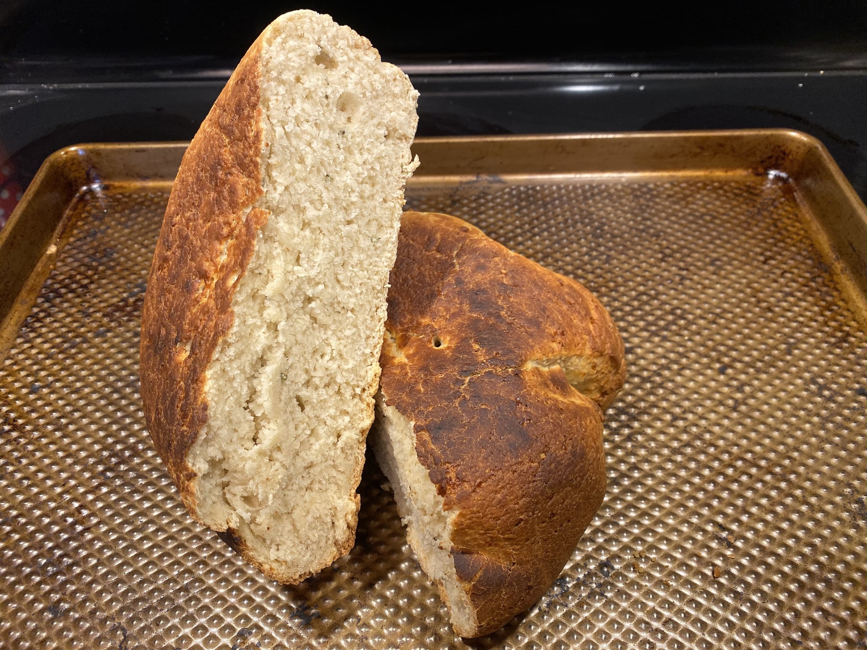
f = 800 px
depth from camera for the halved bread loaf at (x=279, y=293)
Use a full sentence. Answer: The halved bread loaf at (x=279, y=293) lies at roughly 11.3 inches from the camera.
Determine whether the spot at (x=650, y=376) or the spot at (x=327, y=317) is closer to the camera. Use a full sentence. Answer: Between the spot at (x=650, y=376) and the spot at (x=327, y=317), the one closer to the camera is the spot at (x=327, y=317).
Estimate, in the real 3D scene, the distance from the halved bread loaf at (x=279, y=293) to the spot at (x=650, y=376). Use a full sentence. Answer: The real-world distance between the halved bread loaf at (x=279, y=293) and the spot at (x=650, y=376) is approximately 7.9 inches.
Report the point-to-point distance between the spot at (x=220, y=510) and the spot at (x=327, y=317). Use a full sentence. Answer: In the real scene, the spot at (x=220, y=510) and the spot at (x=327, y=317) are separated by 3.2 inches, point to point.
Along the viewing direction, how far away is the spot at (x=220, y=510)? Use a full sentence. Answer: The spot at (x=220, y=510) lies at roughly 11.7 inches from the camera.
